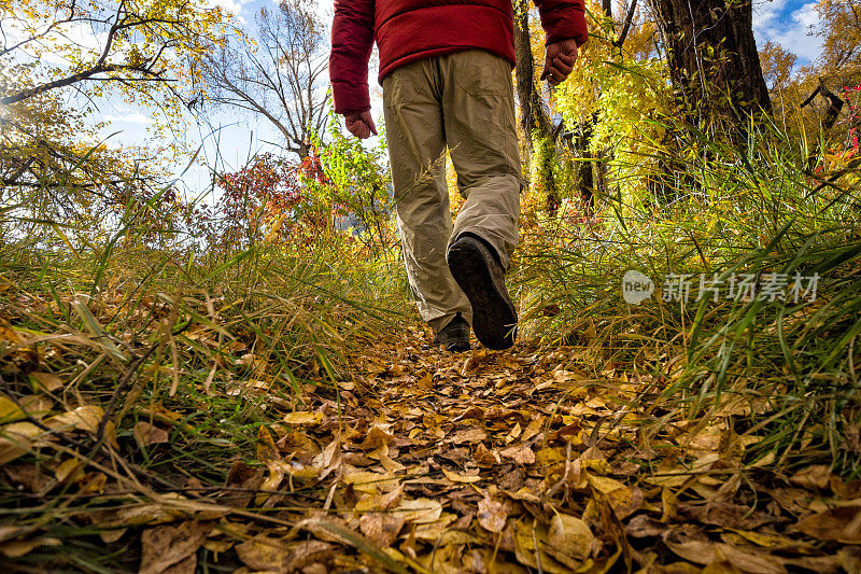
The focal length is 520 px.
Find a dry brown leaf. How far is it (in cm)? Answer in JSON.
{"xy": [78, 419], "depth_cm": 63.1}
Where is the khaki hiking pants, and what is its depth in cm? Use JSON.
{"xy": [477, 159], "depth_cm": 146.1}
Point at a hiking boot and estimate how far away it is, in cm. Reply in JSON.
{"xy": [484, 291], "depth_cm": 125.9}
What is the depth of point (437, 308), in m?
1.56
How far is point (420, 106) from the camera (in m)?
1.48
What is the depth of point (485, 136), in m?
1.43
